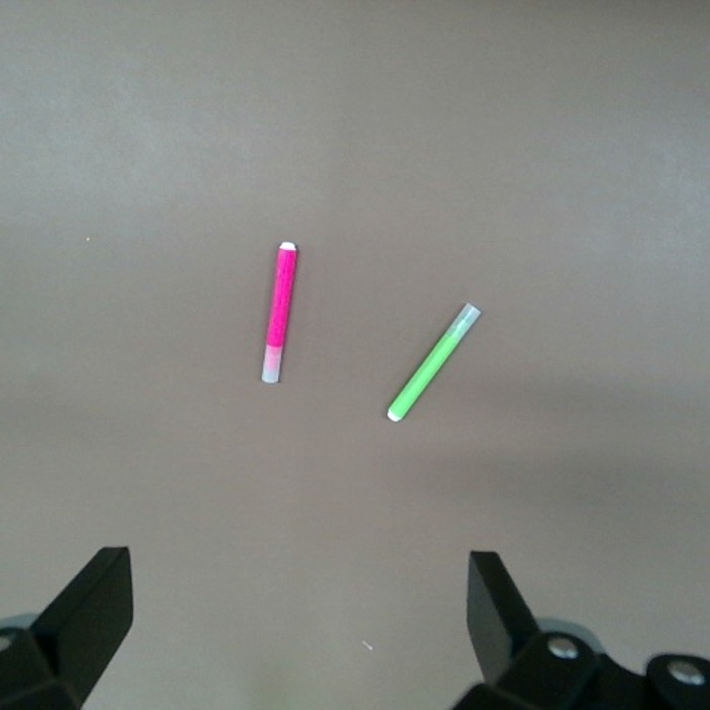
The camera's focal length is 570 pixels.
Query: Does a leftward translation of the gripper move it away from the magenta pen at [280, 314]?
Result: No
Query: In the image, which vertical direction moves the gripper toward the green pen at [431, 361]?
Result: Up
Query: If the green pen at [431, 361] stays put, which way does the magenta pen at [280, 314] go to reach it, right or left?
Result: Right
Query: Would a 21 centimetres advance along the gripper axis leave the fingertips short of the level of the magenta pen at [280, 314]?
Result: Yes
